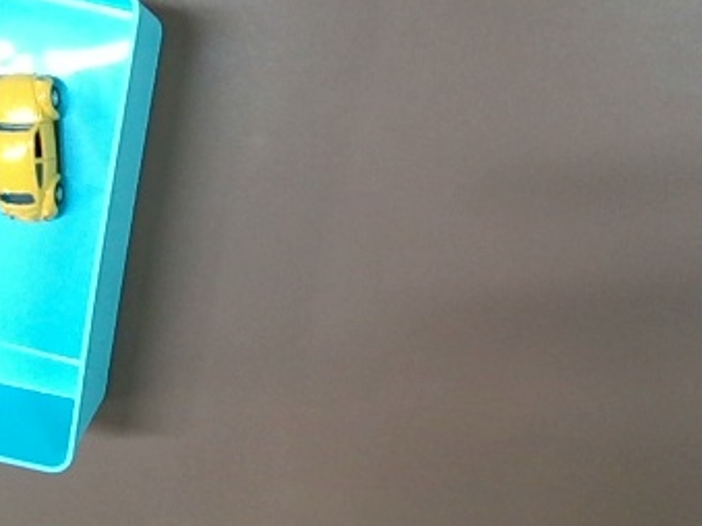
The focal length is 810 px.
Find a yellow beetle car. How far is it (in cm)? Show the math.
Location: (23, 104)
Opposite edges: (20, 74), (26, 221)
Apparent size = sqrt((26 - 20)^2 + (221 - 74)^2) = 147 px
Real size: about 10.3 cm
Distance from the camera = focal length * real size / apparent size = 810 * 10.3 / 147 = 56.8 cm
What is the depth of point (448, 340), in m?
0.62
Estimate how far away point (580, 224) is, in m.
0.60
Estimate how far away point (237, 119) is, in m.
0.59
